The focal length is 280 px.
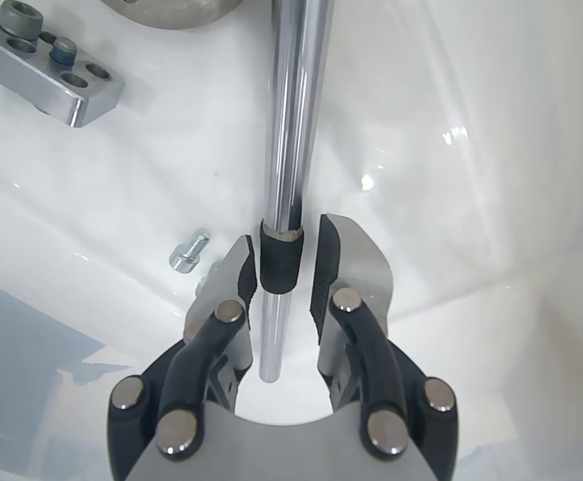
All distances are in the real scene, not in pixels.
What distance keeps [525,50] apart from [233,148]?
4.24 inches

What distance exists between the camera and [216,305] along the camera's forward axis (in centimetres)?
9.2

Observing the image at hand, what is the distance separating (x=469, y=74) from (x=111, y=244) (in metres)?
0.177

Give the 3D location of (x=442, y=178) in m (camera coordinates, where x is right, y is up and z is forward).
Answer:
(0.063, 0.025, 0.116)

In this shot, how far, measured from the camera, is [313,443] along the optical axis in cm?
5.8

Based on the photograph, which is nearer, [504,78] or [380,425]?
[380,425]

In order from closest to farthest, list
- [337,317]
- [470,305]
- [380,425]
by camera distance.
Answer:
[380,425]
[337,317]
[470,305]

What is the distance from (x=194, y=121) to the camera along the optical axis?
0.339 feet

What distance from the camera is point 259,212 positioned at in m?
0.133

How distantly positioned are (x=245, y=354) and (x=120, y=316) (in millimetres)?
146

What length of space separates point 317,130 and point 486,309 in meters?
0.160

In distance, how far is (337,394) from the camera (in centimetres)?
8.5

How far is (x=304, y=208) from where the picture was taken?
0.426 feet

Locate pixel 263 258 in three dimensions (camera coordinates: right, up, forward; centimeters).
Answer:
(-1.3, -0.9, 12.4)

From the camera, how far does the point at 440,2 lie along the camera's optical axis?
0.075m

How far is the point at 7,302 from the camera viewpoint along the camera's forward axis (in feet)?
0.609

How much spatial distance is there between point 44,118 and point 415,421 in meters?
0.158

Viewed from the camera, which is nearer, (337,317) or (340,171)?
(337,317)

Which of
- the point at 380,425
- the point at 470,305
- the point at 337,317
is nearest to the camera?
the point at 380,425

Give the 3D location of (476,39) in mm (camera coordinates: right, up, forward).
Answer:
(58, 63, 80)

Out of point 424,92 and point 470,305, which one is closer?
point 424,92

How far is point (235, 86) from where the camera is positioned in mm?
94

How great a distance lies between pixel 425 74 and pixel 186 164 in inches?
3.81
